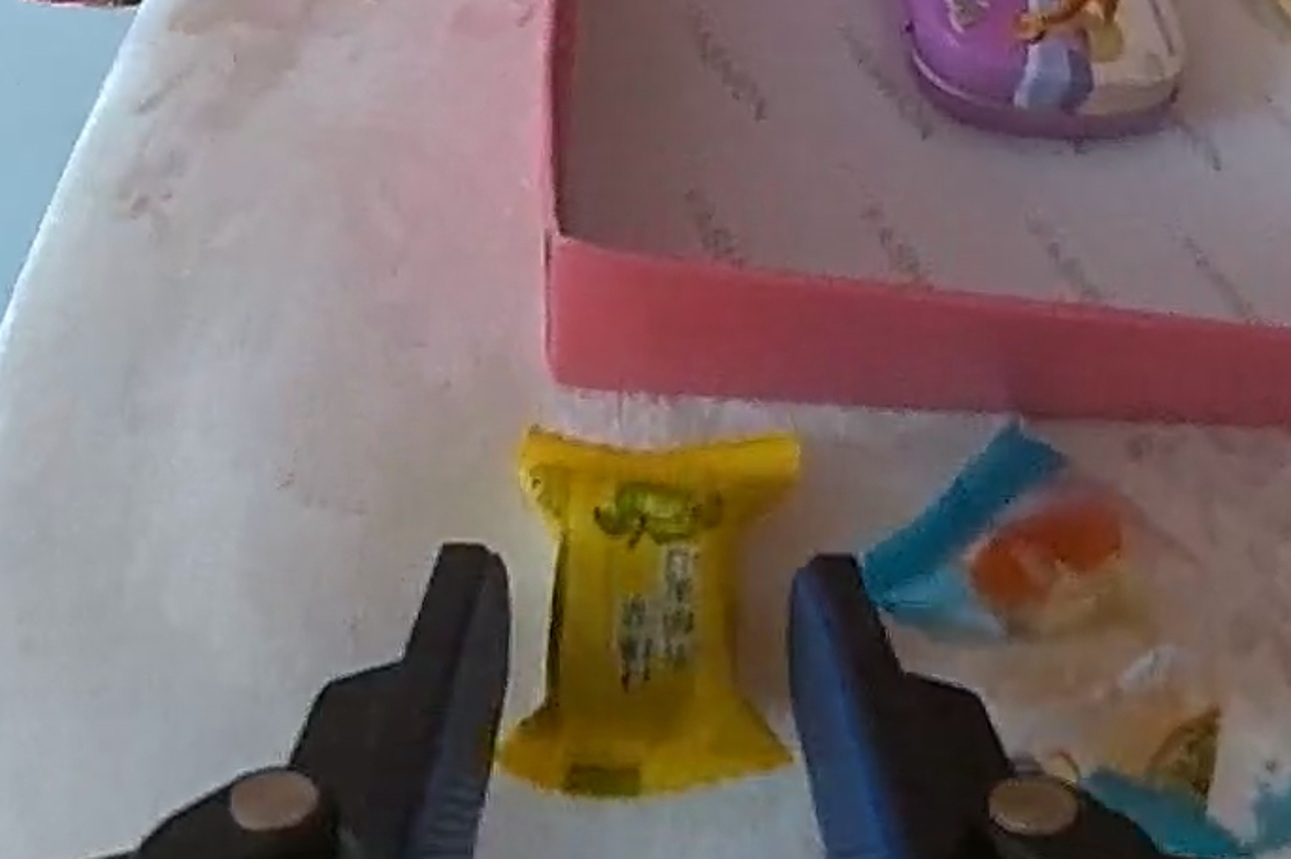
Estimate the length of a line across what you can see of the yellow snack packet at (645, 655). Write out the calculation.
Real size ≈ 3.9 cm
Edge pixels: (639, 799), (655, 447)
Size in the image = √((655 − 639)² + (799 − 447)²) = 352 px
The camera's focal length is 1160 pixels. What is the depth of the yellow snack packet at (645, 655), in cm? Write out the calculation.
Distance from the camera = focal length × real size / size in the image = 1160 × 3.9 / 352 = 12.9 cm
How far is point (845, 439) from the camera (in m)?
0.147
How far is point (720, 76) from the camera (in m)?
0.179
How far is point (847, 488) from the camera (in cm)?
14.4
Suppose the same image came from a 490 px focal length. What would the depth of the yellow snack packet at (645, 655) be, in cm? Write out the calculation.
Distance from the camera = focal length × real size / size in the image = 490 × 3.9 / 352 = 5.4 cm
